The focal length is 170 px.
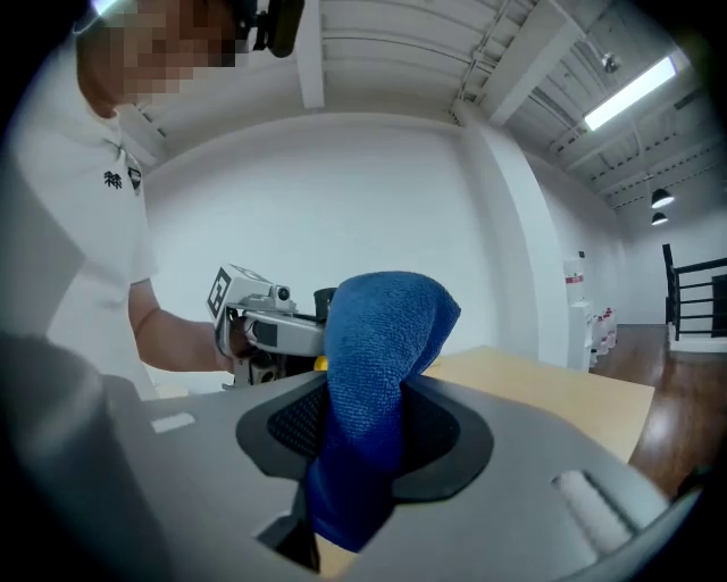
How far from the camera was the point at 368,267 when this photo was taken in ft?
3.287

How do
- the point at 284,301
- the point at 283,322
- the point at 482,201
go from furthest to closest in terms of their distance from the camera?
the point at 482,201 > the point at 284,301 > the point at 283,322

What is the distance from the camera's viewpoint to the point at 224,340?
5.65 inches

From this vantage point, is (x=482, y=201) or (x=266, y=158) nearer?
(x=266, y=158)

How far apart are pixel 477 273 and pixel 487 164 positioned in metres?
0.918

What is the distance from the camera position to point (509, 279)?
3.491 ft

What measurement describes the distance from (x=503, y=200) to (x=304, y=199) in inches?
55.95

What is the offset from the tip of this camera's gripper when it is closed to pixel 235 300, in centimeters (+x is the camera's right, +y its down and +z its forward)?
(-13.3, -3.9, 5.1)

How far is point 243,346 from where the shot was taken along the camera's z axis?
15.7 centimetres

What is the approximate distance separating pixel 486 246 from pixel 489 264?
0.141 metres

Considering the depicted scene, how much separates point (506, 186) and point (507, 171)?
17.3 centimetres

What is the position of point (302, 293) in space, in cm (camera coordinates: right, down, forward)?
(-36.2, 3.3, 94.2)

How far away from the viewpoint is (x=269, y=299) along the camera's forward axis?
192mm

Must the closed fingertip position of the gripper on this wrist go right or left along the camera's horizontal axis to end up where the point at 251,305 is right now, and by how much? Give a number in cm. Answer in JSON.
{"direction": "left", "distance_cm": 11.9}

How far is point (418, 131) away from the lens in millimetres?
1170

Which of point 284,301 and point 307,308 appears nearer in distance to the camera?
point 284,301

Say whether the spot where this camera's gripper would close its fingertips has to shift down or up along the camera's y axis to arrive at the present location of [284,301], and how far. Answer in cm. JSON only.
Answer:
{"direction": "up", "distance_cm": 3.5}

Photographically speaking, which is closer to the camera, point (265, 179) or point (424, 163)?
point (265, 179)

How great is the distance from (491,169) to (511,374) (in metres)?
1.434

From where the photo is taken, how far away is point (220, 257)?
900 millimetres

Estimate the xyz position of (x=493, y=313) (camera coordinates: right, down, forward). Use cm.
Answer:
(92.8, 18.4, 107.7)

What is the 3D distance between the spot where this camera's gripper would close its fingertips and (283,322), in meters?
0.070

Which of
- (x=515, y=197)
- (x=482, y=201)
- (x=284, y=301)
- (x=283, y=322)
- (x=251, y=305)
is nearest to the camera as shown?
(x=283, y=322)

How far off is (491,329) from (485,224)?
799 millimetres

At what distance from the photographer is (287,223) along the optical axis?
97.2 centimetres

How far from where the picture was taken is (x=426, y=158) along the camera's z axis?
3.741ft

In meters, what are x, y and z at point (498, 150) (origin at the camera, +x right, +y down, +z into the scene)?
(1.076, -1.122, 0.962)
